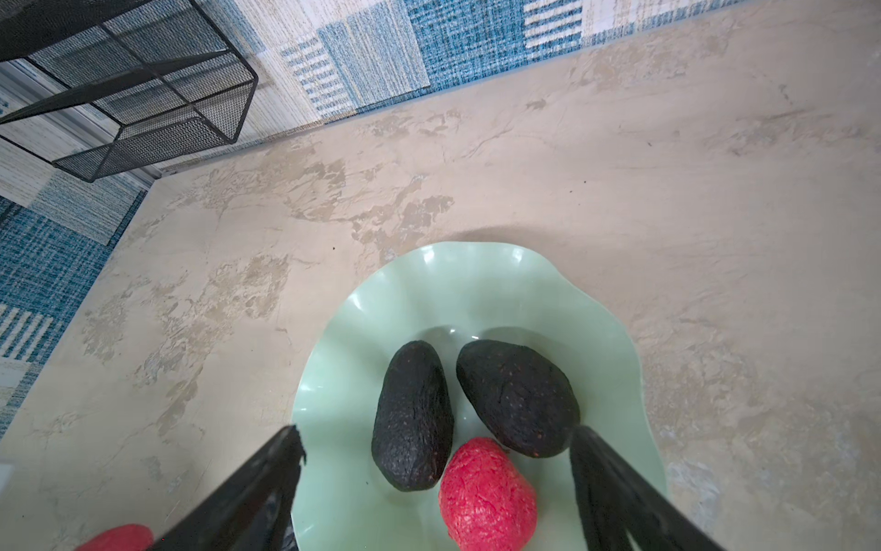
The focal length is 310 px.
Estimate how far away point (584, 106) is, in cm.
34.6
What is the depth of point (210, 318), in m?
0.394
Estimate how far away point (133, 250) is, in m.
0.533
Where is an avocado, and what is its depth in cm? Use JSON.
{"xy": [411, 444], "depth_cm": 19.7}
